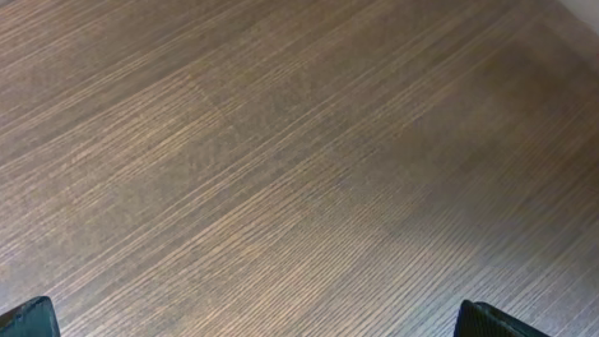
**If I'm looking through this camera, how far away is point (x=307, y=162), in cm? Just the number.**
32

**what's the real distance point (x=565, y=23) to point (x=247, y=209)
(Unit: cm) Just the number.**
34

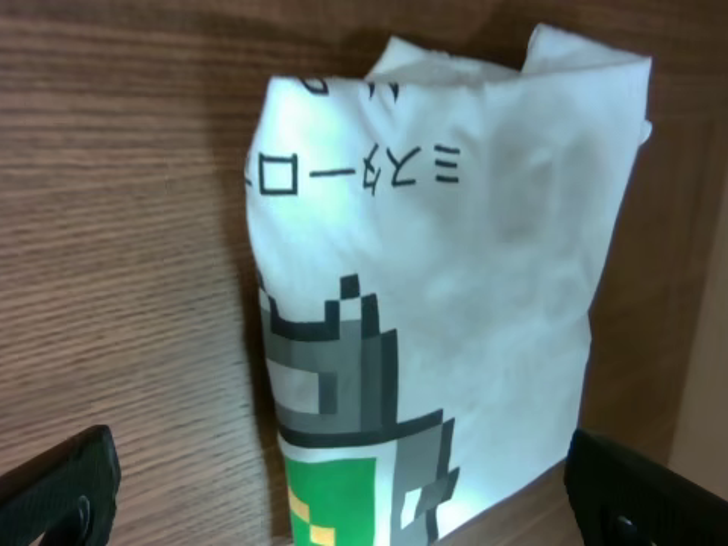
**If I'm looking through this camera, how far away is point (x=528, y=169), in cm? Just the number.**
17

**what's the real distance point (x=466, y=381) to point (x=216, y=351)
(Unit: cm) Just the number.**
9

